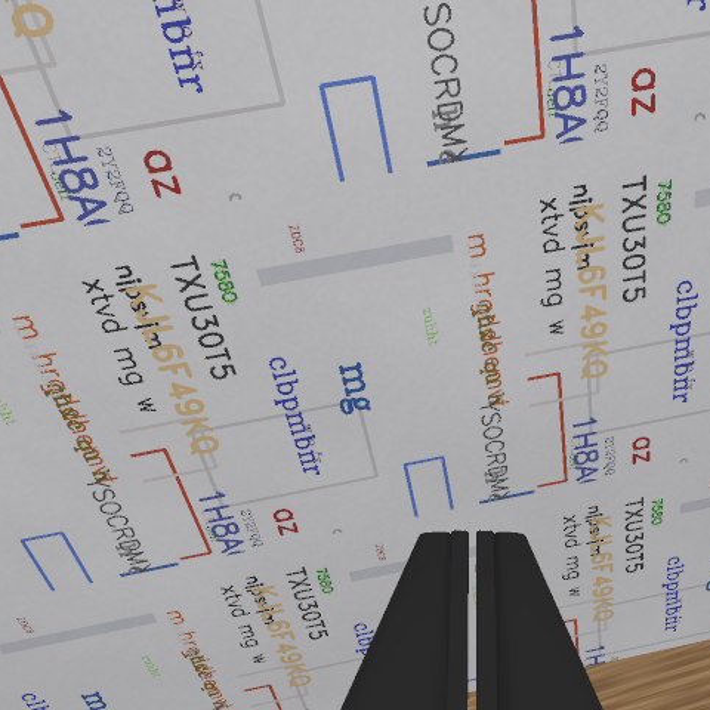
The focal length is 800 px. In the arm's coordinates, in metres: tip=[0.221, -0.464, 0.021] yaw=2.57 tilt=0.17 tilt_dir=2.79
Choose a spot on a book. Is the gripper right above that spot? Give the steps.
Book: at (456, 326)
Going straight down, the gripper lands at: (442, 408)
Gap right in the picture: about 0.002 m
Gap up in the picture: about 0.014 m
Picture right, in the arm's axes = (cos(yaw), sin(yaw)) = (cos(2.57), sin(2.57)) = (-0.841, 0.541)
Picture up, in the arm's axes = (-sin(yaw), cos(yaw)) = (-0.541, -0.841)
Move = gap right * picture right + gap up * picture up = 0.002 * (-0.841, 0.541) + 0.014 * (-0.541, -0.841) = (-0.009, -0.011) m
New position = tip + move = (0.221, -0.464) + (-0.009, -0.011) = (0.212, -0.475) m
Distance to move = sqrt((-0.009)^2 + (-0.011)^2) = 0.014 m
Lined up (within 0.02 m)? 0.014 < 0.02, so yes
